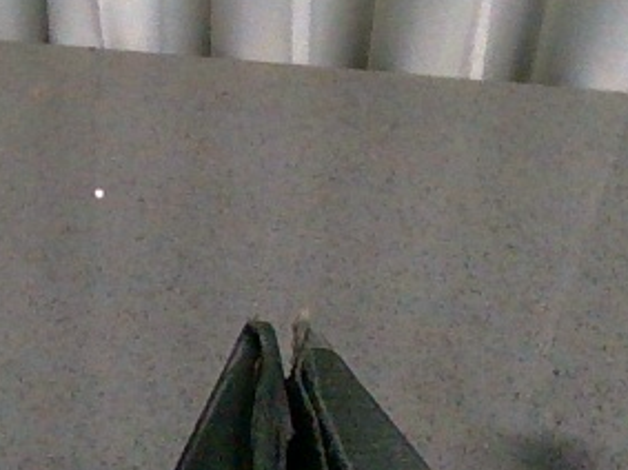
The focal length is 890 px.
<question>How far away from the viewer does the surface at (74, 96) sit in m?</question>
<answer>0.657 m</answer>
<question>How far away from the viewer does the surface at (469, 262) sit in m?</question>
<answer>0.520 m</answer>
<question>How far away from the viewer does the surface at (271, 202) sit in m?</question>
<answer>0.553 m</answer>
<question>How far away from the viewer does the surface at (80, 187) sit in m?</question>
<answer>0.550 m</answer>
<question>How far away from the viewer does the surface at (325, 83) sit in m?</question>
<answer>0.707 m</answer>
